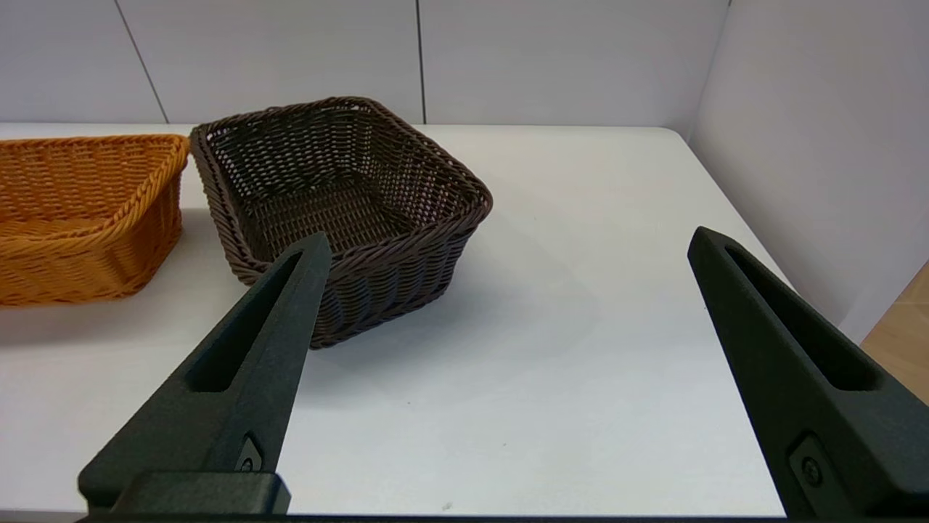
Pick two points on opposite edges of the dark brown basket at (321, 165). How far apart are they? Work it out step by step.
True span: about 20.2 cm
Edges: (224, 249), (462, 165)
Span in pixels = sqrt((462 - 224)^2 + (249 - 165)^2) = 252 px
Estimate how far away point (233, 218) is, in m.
0.358
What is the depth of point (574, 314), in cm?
41.1
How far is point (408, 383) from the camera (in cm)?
35.7
